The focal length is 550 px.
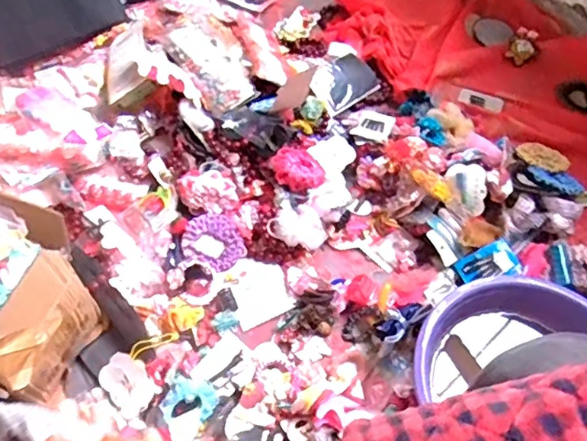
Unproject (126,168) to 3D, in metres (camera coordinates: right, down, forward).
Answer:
(-0.294, -0.090, 0.960)

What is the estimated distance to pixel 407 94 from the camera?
1.10 metres

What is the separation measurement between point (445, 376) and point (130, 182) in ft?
3.01

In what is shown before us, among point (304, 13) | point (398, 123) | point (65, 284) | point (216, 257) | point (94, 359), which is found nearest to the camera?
point (65, 284)

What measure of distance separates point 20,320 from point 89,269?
9.98 inches

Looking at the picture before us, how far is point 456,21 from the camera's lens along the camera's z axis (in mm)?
1222

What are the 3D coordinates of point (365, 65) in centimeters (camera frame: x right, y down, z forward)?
(15.2, -32.8, 115.4)

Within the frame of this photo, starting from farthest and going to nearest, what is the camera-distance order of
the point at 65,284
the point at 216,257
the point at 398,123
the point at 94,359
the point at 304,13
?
1. the point at 304,13
2. the point at 398,123
3. the point at 216,257
4. the point at 94,359
5. the point at 65,284

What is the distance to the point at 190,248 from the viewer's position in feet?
2.92

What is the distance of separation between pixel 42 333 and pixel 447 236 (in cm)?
61.4

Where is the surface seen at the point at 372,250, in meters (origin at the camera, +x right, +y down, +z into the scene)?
(0.133, 0.051, 0.921)

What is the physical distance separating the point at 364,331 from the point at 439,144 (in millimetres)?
386

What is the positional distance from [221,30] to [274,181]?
381 mm

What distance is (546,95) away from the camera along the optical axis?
47.56 inches

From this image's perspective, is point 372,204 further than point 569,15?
No

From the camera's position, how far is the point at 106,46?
111.5 cm

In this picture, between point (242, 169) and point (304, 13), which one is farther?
point (304, 13)

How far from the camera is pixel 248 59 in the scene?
102.8 centimetres

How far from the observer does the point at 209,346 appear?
804 mm

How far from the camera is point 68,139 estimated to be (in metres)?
0.89

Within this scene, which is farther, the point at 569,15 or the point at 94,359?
the point at 569,15

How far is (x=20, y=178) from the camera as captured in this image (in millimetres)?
879

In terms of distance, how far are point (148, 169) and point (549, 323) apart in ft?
2.25
